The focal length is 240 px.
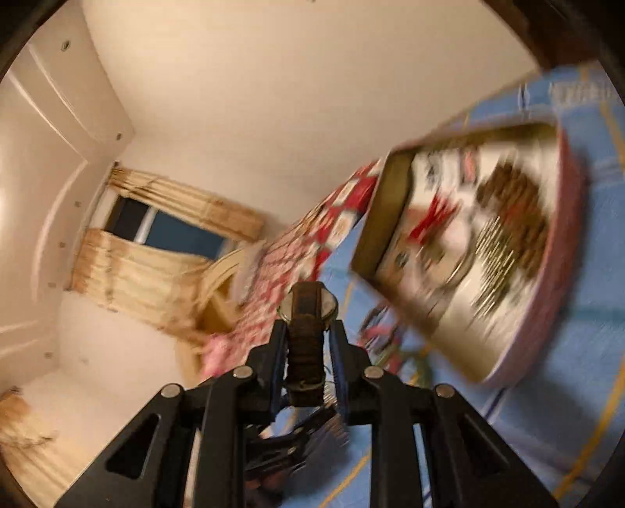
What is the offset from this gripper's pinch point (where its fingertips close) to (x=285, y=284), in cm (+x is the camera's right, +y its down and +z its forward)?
(-5.9, 1.7, 57.6)

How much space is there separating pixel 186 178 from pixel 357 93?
1.977m

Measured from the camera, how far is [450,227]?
0.554 ft

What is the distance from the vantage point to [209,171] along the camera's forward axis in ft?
7.500

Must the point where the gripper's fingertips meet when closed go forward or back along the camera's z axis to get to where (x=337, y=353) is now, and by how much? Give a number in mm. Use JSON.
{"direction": "back", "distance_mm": 38}

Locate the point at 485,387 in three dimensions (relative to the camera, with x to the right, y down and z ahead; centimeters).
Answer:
(10.6, 7.1, 9.7)

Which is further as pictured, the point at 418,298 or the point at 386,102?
the point at 386,102

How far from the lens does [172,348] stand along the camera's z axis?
2067 mm

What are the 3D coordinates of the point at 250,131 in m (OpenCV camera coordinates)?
(-0.438, -1.091, 1.683)

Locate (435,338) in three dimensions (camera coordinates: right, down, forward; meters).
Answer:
(0.097, 0.053, 0.153)

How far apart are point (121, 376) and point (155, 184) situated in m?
2.161

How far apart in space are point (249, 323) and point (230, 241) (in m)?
1.354

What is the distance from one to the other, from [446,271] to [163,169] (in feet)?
9.279

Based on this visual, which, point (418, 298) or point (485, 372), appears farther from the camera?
point (418, 298)

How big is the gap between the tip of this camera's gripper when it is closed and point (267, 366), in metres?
0.050

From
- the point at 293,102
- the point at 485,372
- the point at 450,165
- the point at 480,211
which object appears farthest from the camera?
the point at 293,102

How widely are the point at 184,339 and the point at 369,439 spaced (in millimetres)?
2284

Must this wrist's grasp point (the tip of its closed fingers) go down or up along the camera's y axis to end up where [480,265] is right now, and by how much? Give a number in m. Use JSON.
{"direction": "up", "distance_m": 0.037}

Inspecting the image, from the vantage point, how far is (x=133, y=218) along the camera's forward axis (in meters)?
2.128

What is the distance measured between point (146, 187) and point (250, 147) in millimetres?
1251

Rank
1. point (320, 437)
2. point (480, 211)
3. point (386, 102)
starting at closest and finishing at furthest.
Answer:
point (480, 211), point (320, 437), point (386, 102)

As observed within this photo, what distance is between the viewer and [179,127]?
5.935 feet

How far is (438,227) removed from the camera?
184mm

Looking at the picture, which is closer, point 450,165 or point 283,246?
point 450,165

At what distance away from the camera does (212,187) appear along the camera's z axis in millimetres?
2314

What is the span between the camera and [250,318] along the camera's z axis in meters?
1.204

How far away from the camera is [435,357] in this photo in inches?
5.77
